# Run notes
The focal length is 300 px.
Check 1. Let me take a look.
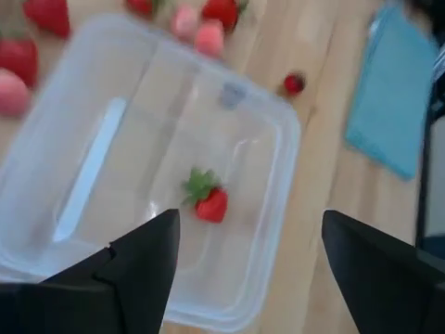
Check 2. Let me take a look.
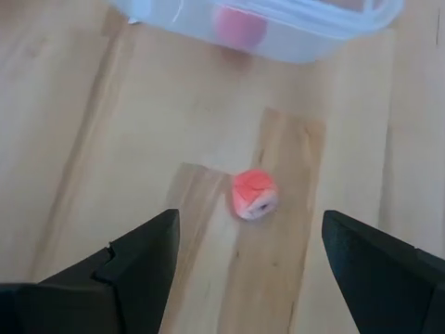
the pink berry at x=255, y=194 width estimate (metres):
0.025
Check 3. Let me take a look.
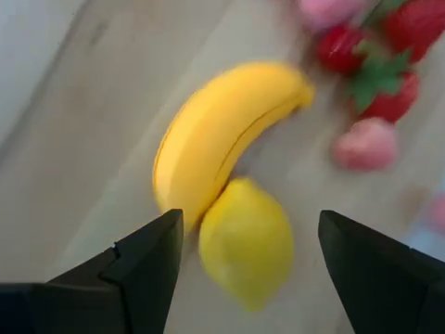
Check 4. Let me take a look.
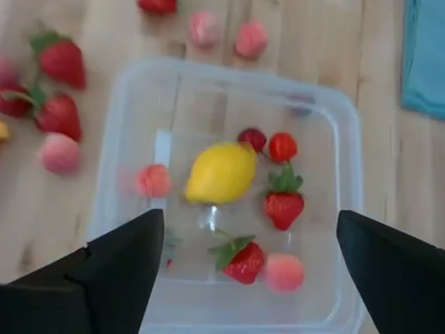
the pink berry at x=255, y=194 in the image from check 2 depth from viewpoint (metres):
0.158
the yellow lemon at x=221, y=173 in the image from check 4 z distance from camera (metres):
0.217
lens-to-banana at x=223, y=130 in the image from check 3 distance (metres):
0.131
